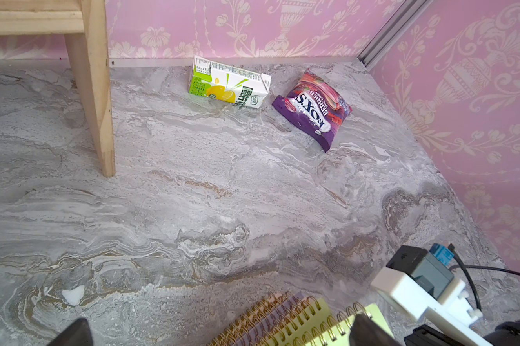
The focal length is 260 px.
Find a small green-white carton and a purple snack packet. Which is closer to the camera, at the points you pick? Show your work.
Small green-white carton: pixel (237, 86), depth ≈ 44.5 cm
Purple snack packet: pixel (315, 109), depth ≈ 49.3 cm
Comparison: 44.5 < 49.3
Closer: small green-white carton
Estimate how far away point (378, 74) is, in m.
0.746
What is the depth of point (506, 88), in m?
0.531
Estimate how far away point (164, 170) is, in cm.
37.9
